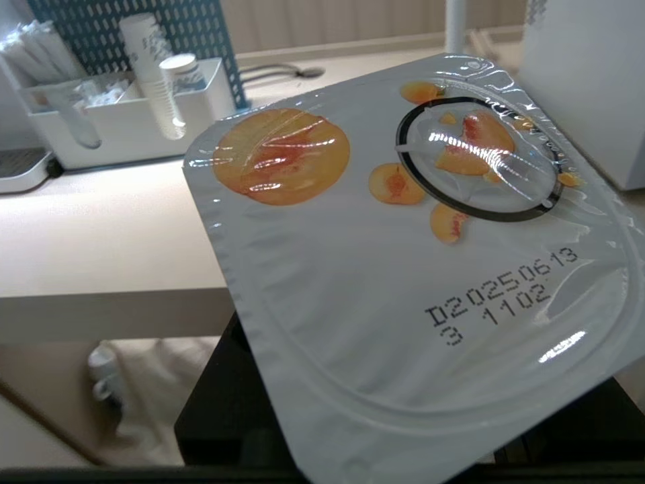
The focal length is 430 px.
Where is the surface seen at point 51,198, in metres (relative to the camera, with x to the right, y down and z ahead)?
(-0.414, -0.066, 0.692)

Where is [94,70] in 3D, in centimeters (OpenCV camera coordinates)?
(-38.7, -29.2, 76.5)

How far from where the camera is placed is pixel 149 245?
563 mm

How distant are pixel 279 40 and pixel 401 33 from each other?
27.0 cm

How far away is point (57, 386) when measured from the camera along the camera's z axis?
80.6cm

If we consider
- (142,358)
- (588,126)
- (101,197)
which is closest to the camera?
(588,126)

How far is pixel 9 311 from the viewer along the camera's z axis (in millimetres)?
552

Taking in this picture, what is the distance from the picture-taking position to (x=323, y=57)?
0.979 metres

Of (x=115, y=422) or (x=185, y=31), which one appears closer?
(x=185, y=31)

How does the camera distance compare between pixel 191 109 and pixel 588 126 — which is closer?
pixel 588 126

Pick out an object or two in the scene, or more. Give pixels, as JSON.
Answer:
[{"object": "cup", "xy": [428, 269]}]

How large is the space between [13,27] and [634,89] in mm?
852

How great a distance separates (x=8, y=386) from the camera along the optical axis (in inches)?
28.02

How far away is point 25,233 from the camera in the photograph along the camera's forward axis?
62.6 centimetres

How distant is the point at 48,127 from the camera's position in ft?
2.282

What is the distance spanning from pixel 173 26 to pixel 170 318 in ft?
1.591

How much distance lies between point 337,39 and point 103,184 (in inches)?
23.09

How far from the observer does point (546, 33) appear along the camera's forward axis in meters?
0.600
